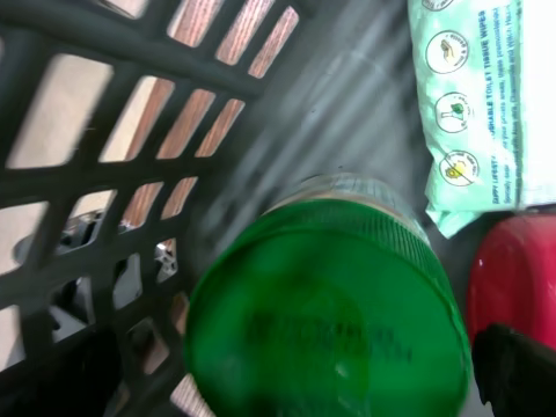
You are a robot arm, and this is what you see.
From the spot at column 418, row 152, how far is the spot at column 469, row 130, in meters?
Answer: 0.030 meters
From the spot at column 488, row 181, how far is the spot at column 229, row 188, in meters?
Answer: 0.098 meters
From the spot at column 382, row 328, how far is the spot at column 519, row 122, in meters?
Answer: 0.074 meters
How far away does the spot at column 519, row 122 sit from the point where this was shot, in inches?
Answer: 4.0 inches
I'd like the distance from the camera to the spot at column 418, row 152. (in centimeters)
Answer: 13.8 centimeters
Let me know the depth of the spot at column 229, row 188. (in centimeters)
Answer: 16.1 centimeters
